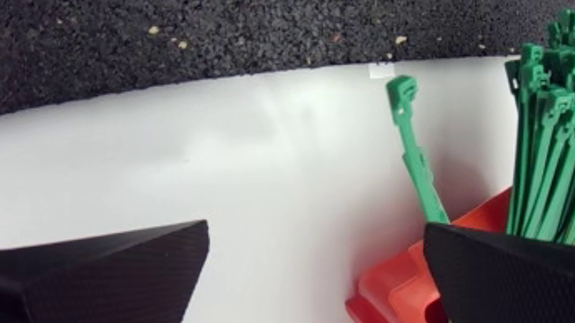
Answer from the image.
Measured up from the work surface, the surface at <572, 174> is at 9 centimeters.
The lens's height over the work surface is 16 centimeters.
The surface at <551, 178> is 8 centimeters above the work surface.
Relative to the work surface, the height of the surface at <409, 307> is 7 centimeters.
